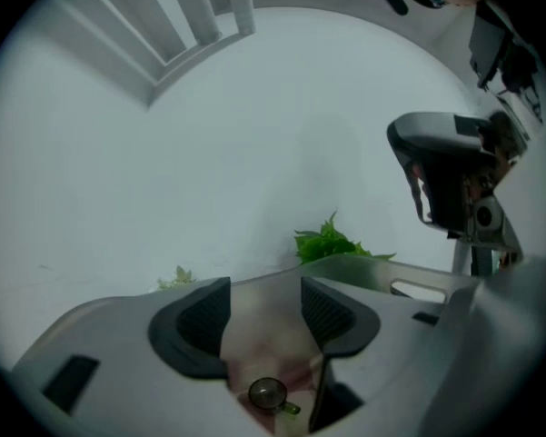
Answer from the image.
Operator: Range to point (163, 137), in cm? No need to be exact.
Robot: About 40 centimeters
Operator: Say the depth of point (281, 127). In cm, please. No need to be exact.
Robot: About 40 centimeters
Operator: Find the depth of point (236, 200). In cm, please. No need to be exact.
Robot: About 41 centimeters
